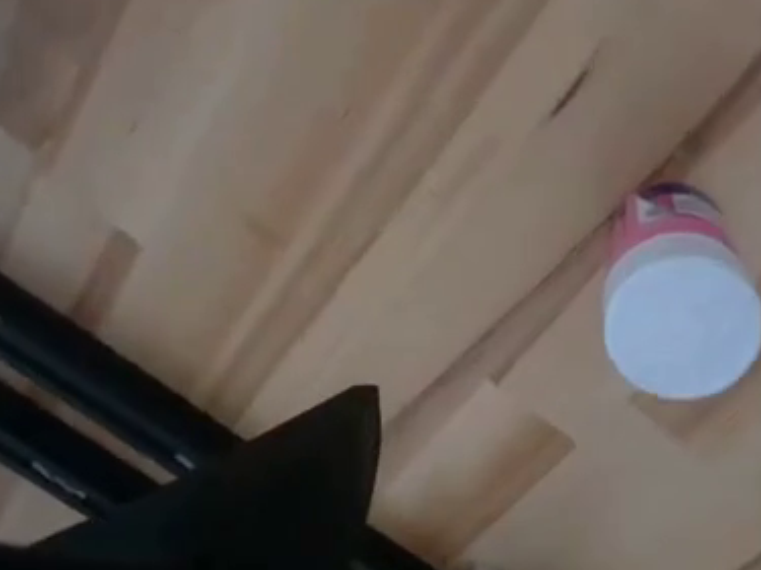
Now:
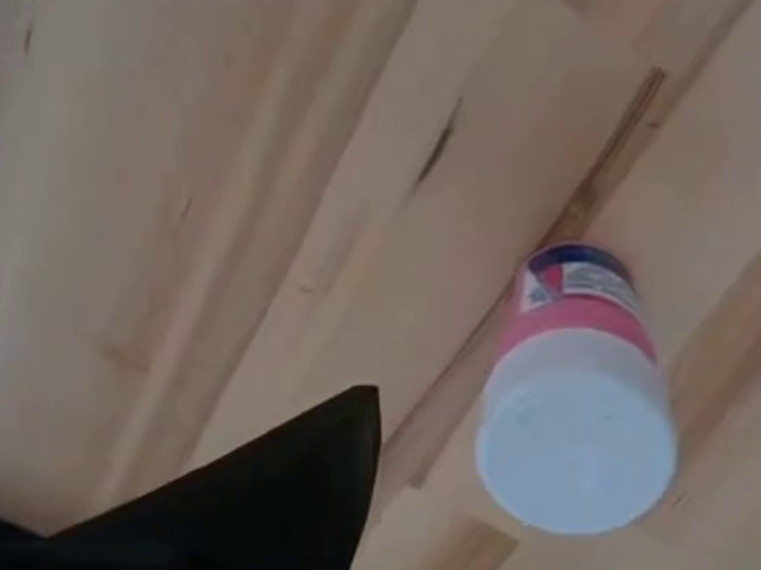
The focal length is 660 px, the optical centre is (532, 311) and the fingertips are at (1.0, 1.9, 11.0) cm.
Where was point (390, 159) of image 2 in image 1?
[531, 91]
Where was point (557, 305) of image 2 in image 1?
[670, 220]
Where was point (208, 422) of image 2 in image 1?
[329, 300]
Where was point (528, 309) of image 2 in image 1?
[644, 221]
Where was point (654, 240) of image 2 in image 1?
[745, 190]
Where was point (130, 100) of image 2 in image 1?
[317, 18]
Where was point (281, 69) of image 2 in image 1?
[448, 8]
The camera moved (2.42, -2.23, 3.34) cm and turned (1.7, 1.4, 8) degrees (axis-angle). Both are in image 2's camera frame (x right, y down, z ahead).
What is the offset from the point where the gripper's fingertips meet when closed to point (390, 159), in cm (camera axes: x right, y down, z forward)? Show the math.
In image 1: (531, 91)
Lens distortion: small
Corrected for the turn = (531, 91) rotated by (-1.7, -1.4, -8) degrees = (486, 116)
Disparity in x = 486 − 390 = 96 px
Pixels from centre = 486 − 532 = -46 px
Depth = (focal length × move right − pixels from centre × move ahead) / disparity = (660 × 2.42 − (-46) × 3.34) / 96 = (1597.2 − (-153.64)) / 96 = 1750.84 / 96 = 18.2 cm
Right of the camera = (x − centre x) × depth / focal length = (390 − 532) × 18.2 / 660 = -3.9 cm
Down from the camera = (y − centre y) × depth / focal length = (159 − 311) × 18.2 / 660 = -4.2 cm
From the fingertips = (right, down, depth) − fingertips = (-3.9, -4.2, 18.2) − (1.0, 1.9, 11.0) = (-4.9, -6.1, 7.2) cm
Would the fingertips close on that exact spot? no
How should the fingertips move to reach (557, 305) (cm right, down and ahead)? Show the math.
In image 1: (670, 220)
Lens distortion: small
Corrected for the turn = (670, 220) rotated by (-1.7, -1.4, -8) degrees = (640, 223)
Disparity in x = 640 − 557 = 83 px
Pixels from centre = 640 − 532 = 108 px
Depth = (focal length × move right − pixels from centre × move ahead) / disparity = (660 × 2.42 − 108 × 3.34) / 83 = (1597.2 − 360.72) / 83 = 1236.48 / 83 = 14.9 cm
Right of the camera = (x − centre x) × depth / focal length = (557 − 532) × 14.9 / 660 = 0.6 cm
Down from the camera = (y − centre y) × depth / focal length = (305 − 311) × 14.9 / 660 = -0.1 cm
From the fingertips = (right, down, depth) − fingertips = (0.6, -0.1, 14.9) − (1.0, 1.9, 11.0) = (-0.4, -2.0, 3.9) cm
Would the fingertips close on that exact spot? no
